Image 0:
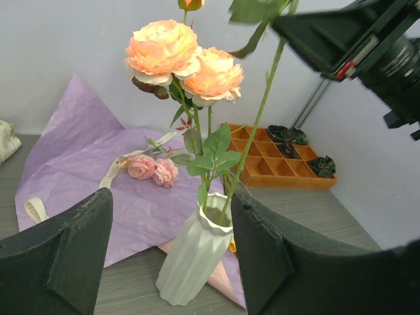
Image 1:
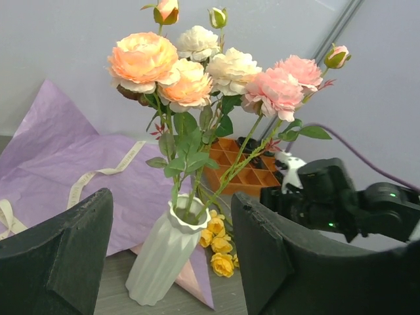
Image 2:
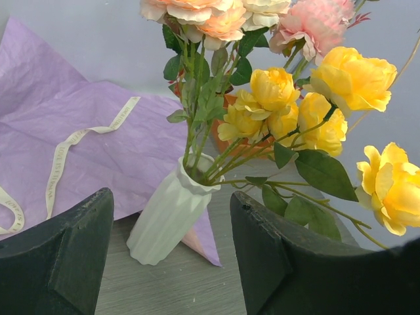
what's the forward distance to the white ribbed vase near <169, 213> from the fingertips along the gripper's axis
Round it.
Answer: 12 cm.
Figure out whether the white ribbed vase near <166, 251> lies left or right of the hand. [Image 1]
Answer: Left.
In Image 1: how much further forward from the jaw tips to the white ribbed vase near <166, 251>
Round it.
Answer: 9 cm.
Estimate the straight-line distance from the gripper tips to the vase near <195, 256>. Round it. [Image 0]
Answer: 30 cm.
